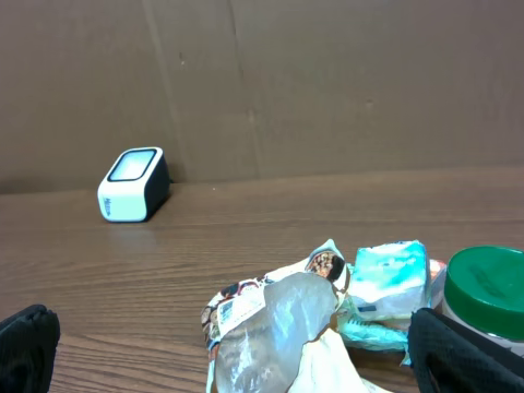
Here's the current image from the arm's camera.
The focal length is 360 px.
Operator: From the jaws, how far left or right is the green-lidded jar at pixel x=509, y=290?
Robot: About 6.4 inches to the right.
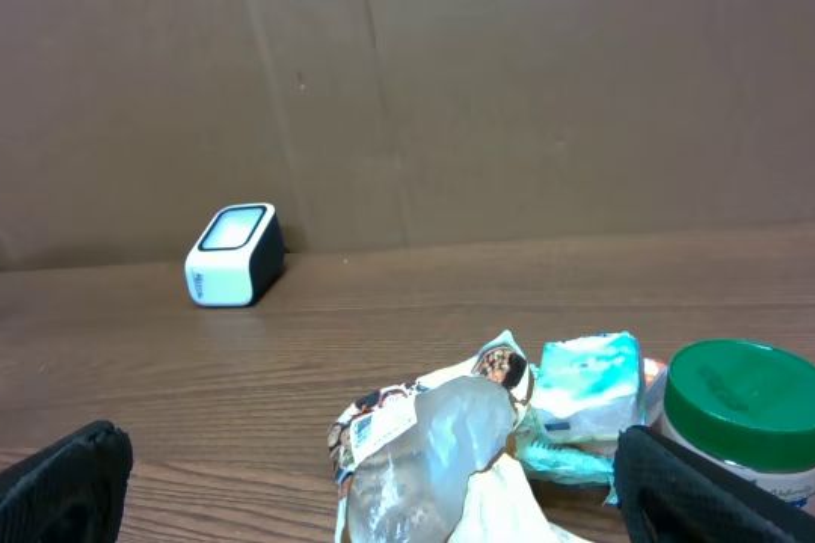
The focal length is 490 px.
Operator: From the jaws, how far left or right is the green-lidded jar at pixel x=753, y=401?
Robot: About 6.4 inches to the right.
